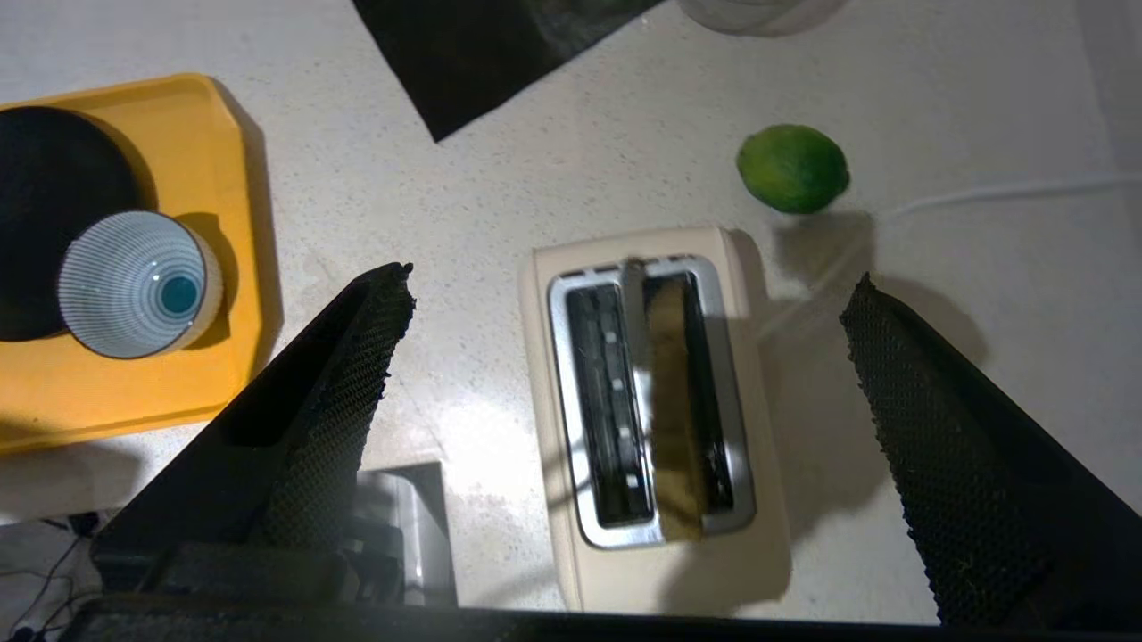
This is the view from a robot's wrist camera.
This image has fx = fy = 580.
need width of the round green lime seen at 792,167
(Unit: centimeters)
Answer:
~7.7 cm.
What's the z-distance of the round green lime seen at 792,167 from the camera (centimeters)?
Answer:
~41.5 cm.
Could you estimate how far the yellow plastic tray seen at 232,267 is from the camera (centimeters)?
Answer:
~47.8 cm.
